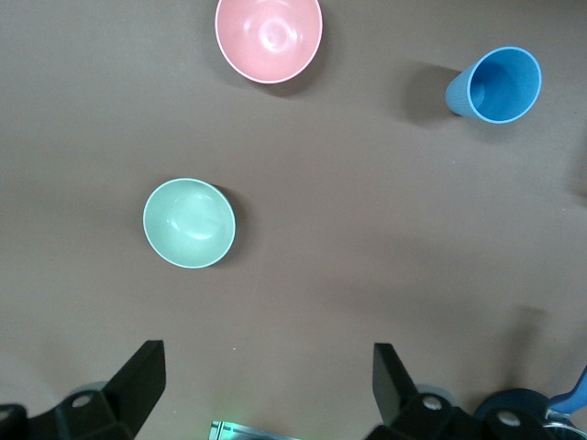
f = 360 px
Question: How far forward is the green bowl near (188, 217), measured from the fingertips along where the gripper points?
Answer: 40.4 cm

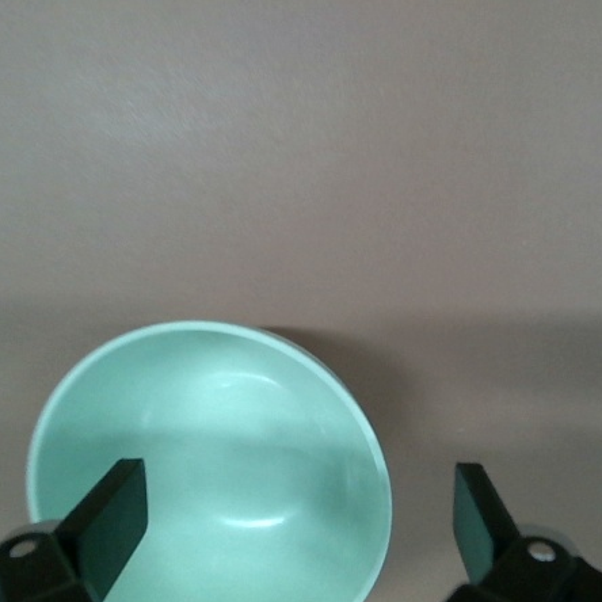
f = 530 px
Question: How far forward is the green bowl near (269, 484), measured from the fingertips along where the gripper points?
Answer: 7.3 cm

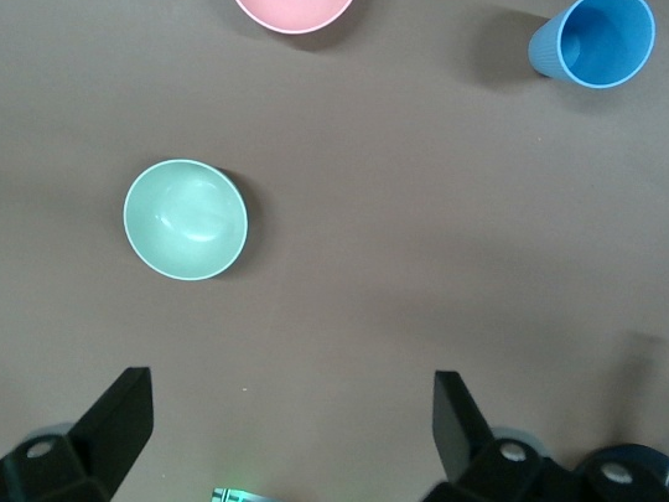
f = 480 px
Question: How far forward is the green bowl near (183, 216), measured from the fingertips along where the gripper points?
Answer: 40.7 cm

